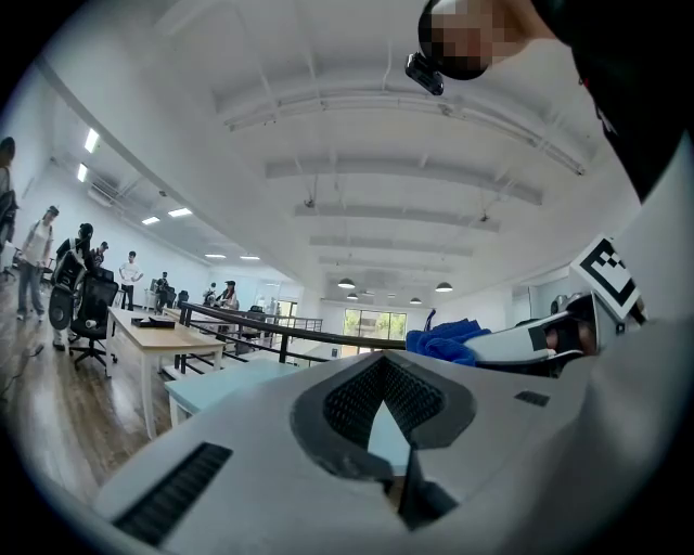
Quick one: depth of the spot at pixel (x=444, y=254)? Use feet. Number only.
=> 16.4
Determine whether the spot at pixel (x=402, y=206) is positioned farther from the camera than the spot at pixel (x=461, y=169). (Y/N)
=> Y
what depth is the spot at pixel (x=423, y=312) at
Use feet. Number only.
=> 21.7
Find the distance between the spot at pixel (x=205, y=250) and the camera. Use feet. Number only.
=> 16.0
